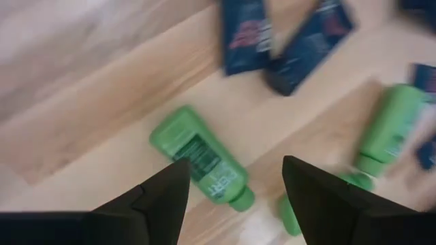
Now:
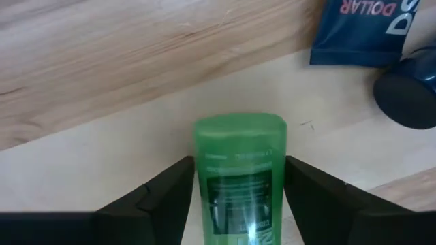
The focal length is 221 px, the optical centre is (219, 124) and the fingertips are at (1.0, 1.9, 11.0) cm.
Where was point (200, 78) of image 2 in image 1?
[166, 99]
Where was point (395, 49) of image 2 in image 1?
[266, 57]
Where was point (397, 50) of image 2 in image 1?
[266, 58]
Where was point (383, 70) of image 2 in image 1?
[266, 68]
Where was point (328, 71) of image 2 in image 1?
[238, 76]
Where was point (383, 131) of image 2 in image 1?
[277, 105]
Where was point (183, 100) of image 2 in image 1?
[157, 115]
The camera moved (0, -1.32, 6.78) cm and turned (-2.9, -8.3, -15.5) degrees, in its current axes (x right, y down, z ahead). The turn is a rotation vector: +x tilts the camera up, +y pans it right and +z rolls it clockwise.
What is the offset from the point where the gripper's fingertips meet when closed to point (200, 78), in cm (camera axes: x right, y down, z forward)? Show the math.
In image 1: (166, 99)
Lens distortion: small
Without the rotation = (166, 99) rotated by (2.9, 8.3, 15.5) degrees = (208, 80)
Parallax in x = 208 − 200 = 8 px, too small to triangulate
Depth ≈ 9.2 cm
Right of the camera = (x − centre x) × depth ÷ focal length = (200 − 219) × 9.2 ÷ 221 = -0.8 cm
Down from the camera = (y − centre y) × depth ÷ focal length = (78 − 124) × 9.2 ÷ 221 = -1.9 cm
Offset = (right, down, depth) − fingertips = (-0.8, -1.9, 9.2) − (1.0, 1.9, 11.0) = (-1.8, -3.8, -1.8) cm
Between the fingers? no
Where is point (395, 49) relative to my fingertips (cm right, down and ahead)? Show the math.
In image 1: (266, 57)
Lens distortion: small
Without the rotation = (266, 57) rotated by (2.9, 8.3, 15.5) degrees = (321, 62)
Parallax in x = 321 − 395 = -74 px
Pixels from centre = 321 − 219 = 102 px
Depth = (focal length × move right − pixels from centre × move ahead) ÷ parallax = (221 × 0 − 102 × 6.78) ÷ (-74) = (0 − 691.56) ÷ (-74) = -691.56 ÷ (-74) = 9.3 cm
Right of the camera ≈ 7.6 cm
Down from the camera ≈ -3.2 cm
Offset = (right, down, depth) − fingertips = (7.6, -3.2, 9.3) − (1.0, 1.9, 11.0) = (6.6, -5.1, -1.7) cm
Between the fingers? no
